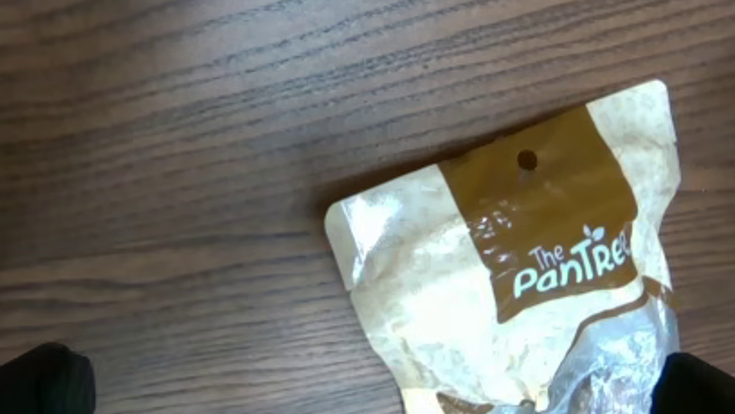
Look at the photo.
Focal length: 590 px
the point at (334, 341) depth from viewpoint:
22.8 centimetres
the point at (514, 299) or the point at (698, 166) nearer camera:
the point at (514, 299)
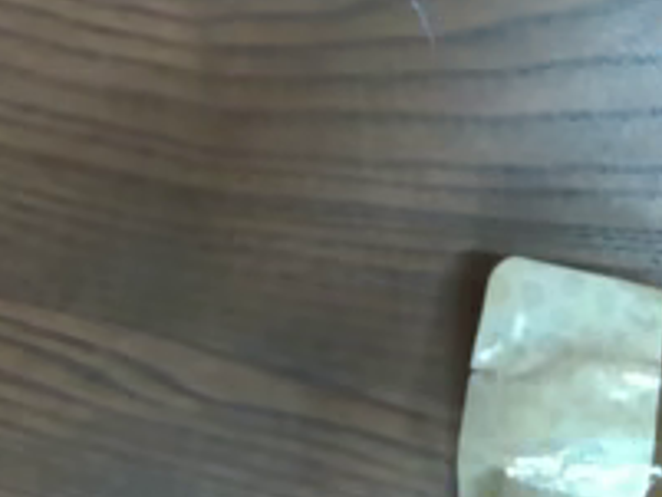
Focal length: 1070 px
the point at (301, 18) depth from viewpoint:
26.9 centimetres
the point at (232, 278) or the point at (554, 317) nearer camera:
the point at (554, 317)
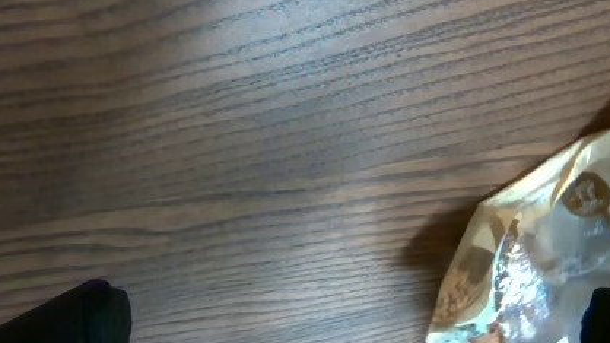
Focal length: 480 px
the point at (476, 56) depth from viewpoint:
20.9 centimetres
